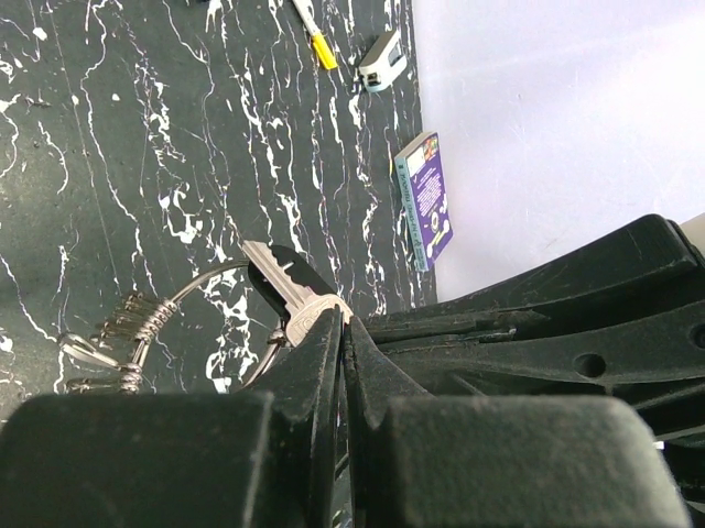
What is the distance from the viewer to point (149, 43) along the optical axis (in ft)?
0.973

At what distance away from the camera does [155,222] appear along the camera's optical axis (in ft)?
0.997

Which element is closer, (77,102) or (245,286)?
(77,102)

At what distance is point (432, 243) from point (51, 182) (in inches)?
22.97

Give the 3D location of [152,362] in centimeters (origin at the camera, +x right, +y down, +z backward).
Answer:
(-13.5, 6.7, -30.3)

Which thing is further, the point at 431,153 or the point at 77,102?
the point at 431,153

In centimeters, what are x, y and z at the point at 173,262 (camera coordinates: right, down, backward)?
(-12.6, -0.3, -31.7)

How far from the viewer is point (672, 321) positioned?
13.5 centimetres

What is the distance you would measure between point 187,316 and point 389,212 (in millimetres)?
375

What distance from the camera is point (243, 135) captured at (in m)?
0.377

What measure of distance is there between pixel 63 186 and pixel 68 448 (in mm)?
270

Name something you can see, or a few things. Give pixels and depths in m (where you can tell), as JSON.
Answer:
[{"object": "small coil", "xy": [149, 319], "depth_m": 0.195}, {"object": "keyring", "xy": [209, 277]}]

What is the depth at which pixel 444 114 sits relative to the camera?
759 millimetres

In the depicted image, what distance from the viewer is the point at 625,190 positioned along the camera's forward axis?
25.99 inches

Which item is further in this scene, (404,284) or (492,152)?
(492,152)

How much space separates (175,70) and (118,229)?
12.7 cm

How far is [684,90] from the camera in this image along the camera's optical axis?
1.948 ft

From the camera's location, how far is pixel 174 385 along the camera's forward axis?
31.9 cm
